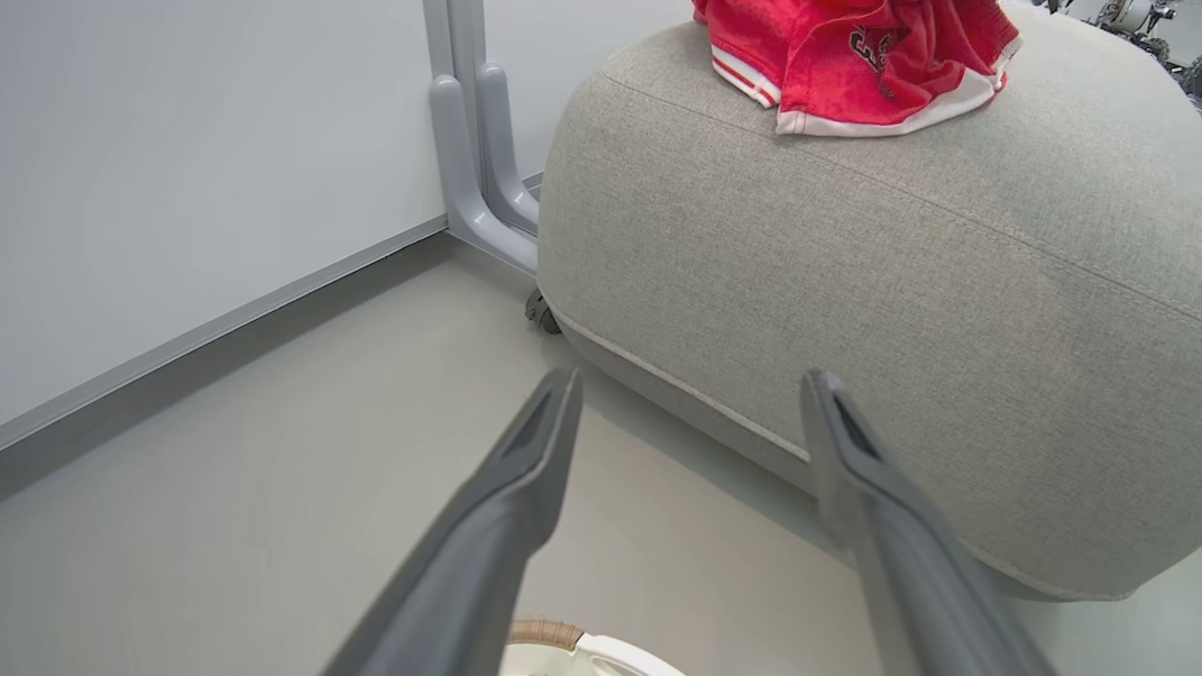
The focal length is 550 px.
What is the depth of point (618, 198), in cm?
42.6
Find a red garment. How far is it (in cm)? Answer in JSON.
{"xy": [871, 49], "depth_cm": 36.3}
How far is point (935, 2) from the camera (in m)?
0.344
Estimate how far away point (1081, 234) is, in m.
0.324
